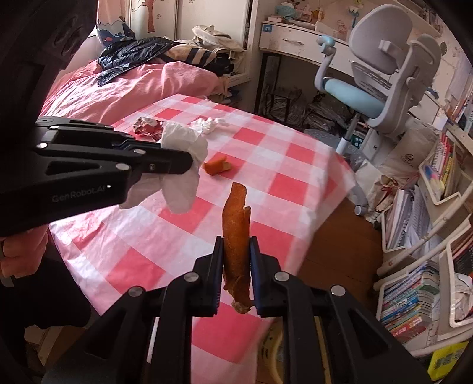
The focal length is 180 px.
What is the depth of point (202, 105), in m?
0.45
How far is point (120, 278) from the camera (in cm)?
16.1
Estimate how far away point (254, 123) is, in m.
0.41
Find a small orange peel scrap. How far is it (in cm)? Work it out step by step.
Location: (217, 165)
Endpoints: (204, 170), (229, 162)
Size in the image = √((229 − 204)² + (170 − 162)²) = 26 px
Real size ≈ 4.2 cm
Depth = focal length × real size ÷ size in the image = 180 × 4.2 ÷ 26 = 29.1 cm
